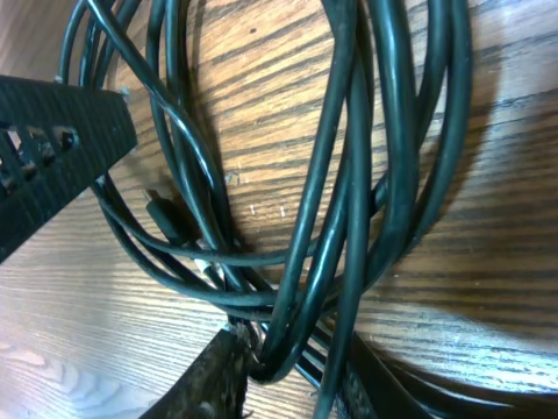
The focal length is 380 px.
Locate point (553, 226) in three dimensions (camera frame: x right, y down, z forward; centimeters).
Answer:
(5.7, 0.4, 7.6)

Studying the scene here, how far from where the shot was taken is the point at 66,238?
22.9 centimetres

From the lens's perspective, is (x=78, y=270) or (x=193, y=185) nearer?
(x=193, y=185)

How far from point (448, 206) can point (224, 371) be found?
6.2 cm

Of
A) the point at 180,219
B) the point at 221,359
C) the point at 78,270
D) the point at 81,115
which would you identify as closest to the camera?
the point at 221,359

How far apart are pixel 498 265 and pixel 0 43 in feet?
0.845

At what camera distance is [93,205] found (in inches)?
7.76

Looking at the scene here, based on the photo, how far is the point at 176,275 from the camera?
148 millimetres

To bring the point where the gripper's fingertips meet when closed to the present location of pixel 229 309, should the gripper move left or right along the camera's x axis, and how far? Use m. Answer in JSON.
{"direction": "left", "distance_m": 0.021}

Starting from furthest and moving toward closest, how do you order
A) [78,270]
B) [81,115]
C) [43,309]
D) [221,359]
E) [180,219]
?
[43,309] → [78,270] → [180,219] → [81,115] → [221,359]

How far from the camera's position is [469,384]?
0.320 feet

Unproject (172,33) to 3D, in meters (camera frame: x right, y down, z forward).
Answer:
(-0.034, -0.056, 0.121)

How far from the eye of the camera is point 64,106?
0.095 m

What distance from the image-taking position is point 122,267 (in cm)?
19.6

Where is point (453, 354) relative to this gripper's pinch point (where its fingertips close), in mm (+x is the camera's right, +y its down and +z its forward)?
(42, 4, 3)

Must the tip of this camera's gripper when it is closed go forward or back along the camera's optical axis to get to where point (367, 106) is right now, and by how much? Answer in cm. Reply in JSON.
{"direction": "back", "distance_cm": 2.1}

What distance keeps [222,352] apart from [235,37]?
87mm

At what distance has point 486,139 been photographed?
0.259 ft

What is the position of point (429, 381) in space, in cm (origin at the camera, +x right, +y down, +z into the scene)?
(4.3, 4.9, 10.4)

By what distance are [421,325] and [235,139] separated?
0.079m

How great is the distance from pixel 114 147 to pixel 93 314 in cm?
16.7

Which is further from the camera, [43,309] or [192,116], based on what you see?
[43,309]

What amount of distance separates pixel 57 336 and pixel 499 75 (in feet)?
1.078

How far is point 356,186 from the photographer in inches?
2.91

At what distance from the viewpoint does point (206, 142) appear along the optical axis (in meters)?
0.132

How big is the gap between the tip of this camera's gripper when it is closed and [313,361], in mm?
33

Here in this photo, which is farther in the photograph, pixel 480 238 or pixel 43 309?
pixel 43 309
